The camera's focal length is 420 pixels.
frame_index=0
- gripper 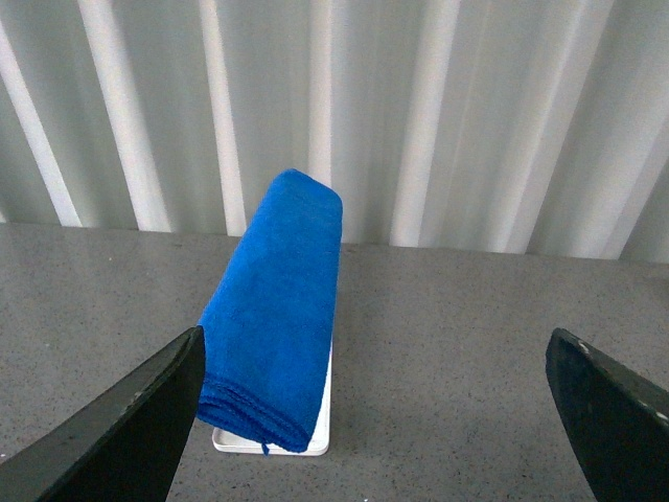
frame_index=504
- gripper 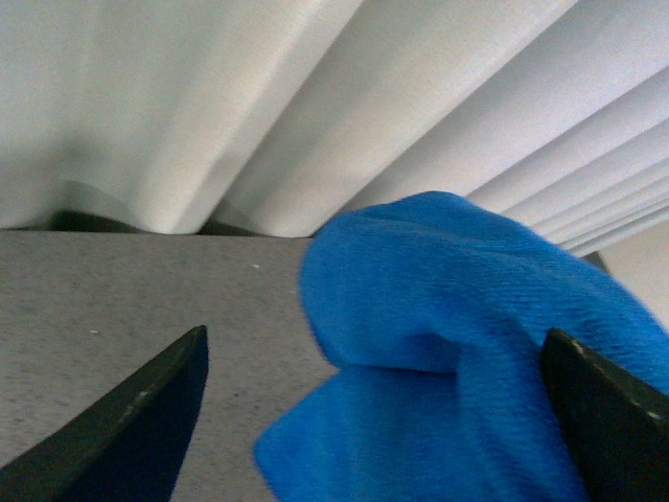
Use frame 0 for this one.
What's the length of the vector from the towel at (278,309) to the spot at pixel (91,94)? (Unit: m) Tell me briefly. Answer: Around 0.506 meters, point to point.
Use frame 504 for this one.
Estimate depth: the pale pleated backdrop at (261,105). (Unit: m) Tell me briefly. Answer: The camera is 0.285 meters from the pale pleated backdrop at (261,105).
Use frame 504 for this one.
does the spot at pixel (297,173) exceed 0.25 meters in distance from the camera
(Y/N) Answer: Y
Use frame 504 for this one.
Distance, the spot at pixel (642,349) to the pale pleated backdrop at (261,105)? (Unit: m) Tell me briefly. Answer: Somewhere around 0.259 meters.
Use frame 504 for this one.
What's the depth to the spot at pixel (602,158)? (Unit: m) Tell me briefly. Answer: It's 0.555 meters away.
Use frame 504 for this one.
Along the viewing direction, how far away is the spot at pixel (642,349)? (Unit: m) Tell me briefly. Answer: That's 0.091 meters.
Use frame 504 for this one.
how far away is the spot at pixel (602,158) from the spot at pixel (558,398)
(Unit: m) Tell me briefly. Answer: About 0.581 meters apart.
